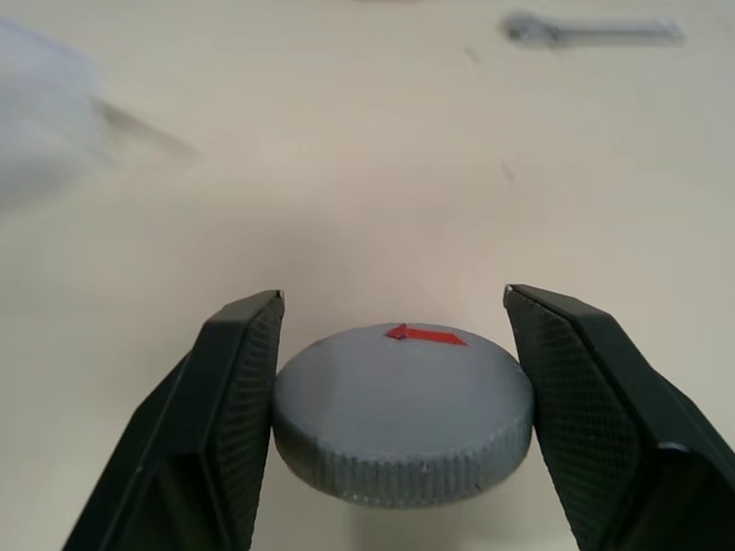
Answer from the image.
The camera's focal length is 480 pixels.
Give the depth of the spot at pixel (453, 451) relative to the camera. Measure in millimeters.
Somewhere near 68 mm.
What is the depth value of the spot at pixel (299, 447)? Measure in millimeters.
The spot at pixel (299, 447) sits about 74 mm away.
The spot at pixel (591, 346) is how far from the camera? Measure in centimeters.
Around 6.9 cm.
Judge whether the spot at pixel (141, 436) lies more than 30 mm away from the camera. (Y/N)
Y
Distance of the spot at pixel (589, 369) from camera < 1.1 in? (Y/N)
N
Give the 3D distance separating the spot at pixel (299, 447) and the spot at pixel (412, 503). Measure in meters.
That's roughly 0.019 m.
